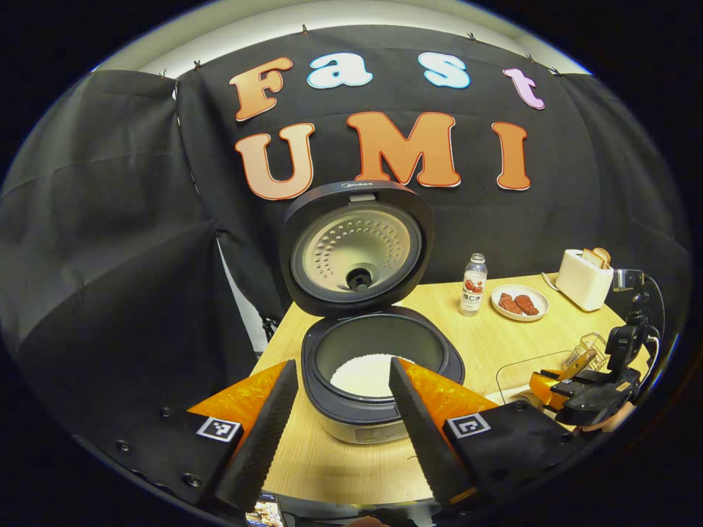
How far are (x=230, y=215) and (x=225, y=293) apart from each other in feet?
1.368

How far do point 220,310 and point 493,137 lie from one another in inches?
53.59

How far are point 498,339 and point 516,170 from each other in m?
0.638

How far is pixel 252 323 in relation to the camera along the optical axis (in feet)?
3.744

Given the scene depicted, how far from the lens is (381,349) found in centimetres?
42.8

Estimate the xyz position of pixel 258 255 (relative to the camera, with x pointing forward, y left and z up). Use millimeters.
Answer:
(949, 400, 43)

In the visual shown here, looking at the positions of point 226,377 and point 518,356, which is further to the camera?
point 226,377

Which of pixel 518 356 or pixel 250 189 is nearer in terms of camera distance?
pixel 518 356

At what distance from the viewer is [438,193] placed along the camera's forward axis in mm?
706

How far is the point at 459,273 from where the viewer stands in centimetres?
82.6

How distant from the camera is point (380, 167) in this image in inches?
27.11

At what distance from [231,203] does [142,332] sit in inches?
25.57

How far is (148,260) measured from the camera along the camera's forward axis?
0.542m

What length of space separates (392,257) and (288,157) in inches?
23.01

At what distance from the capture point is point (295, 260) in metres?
0.319

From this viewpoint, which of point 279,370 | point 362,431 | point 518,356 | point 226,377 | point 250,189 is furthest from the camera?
point 226,377

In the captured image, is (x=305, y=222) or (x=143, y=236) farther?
(x=143, y=236)

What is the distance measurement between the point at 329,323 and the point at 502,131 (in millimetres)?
868

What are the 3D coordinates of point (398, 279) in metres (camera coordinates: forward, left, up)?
(0.395, -0.080, -0.032)

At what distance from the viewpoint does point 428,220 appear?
0.308 meters

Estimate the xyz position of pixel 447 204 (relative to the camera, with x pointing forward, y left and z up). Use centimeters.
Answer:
(72.0, -32.3, 22.5)

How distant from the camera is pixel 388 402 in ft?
0.725

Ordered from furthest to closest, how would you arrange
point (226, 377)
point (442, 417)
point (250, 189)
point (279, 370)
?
point (226, 377)
point (250, 189)
point (279, 370)
point (442, 417)
